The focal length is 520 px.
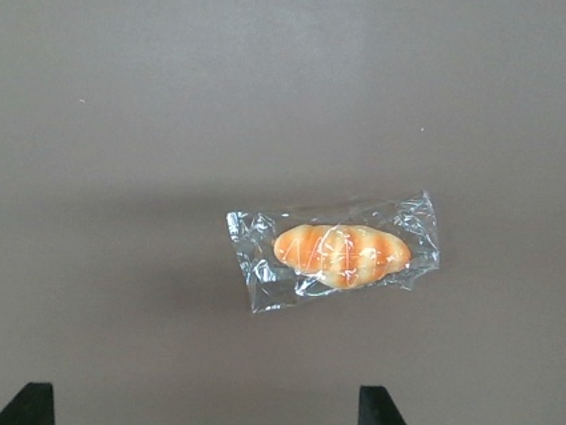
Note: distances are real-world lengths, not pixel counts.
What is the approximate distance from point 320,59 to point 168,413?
0.41m

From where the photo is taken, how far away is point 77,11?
46.8cm

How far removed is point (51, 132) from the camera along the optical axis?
1.604 feet

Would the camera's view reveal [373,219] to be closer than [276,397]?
Yes

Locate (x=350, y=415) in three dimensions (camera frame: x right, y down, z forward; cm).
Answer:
(7.3, 22.1, 57.5)

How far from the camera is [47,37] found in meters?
0.47

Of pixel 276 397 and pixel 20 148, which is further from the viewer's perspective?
pixel 276 397

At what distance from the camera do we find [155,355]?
54.4 centimetres

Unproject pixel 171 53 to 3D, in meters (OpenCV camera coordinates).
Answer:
(-0.107, -0.152, 0.483)

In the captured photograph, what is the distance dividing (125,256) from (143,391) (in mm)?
152

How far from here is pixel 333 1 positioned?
48.6 cm

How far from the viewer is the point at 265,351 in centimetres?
55.2

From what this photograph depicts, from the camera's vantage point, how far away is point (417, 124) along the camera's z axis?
1.694ft

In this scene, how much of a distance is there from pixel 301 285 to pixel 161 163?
187mm

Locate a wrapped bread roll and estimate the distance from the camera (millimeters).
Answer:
(342, 255), 500 millimeters

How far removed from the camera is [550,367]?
582 mm

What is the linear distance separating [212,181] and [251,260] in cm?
8.8
